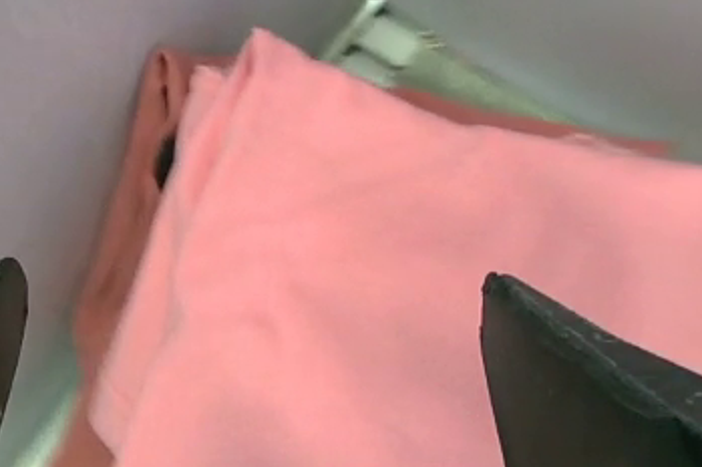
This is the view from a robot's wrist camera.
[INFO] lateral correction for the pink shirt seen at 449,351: 6.7 cm to the right
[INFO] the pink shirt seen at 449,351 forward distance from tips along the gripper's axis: 6.1 cm
